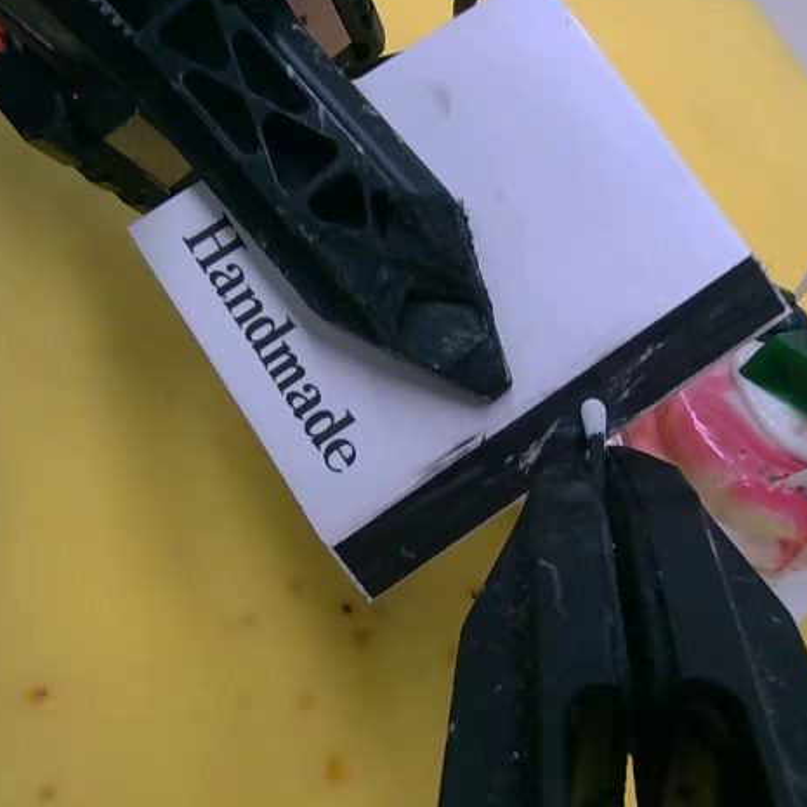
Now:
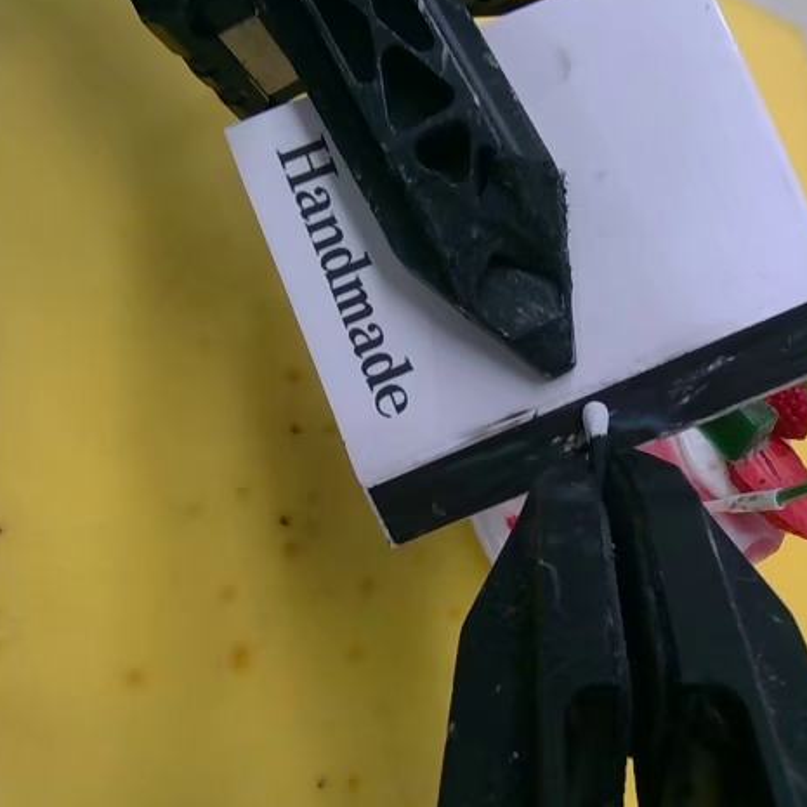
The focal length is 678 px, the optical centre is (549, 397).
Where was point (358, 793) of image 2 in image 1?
out of view
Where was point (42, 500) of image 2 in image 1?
[82, 649]
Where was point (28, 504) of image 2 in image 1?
[68, 657]
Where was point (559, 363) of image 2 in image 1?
moved
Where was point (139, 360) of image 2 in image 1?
[154, 473]
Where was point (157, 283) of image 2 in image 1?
[155, 389]
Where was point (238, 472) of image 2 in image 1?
[285, 567]
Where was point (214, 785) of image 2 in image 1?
out of view
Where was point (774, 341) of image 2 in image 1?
moved
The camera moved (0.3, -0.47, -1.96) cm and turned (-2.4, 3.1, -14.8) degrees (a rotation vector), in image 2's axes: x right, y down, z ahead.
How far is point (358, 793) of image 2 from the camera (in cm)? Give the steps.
In image 1: out of view, so can't triangulate
Estimated depth: about 17.5 cm
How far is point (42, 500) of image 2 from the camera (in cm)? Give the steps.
In image 1: (82, 649)
Lens distortion: too large to triangulate
Estimated depth: about 15.6 cm
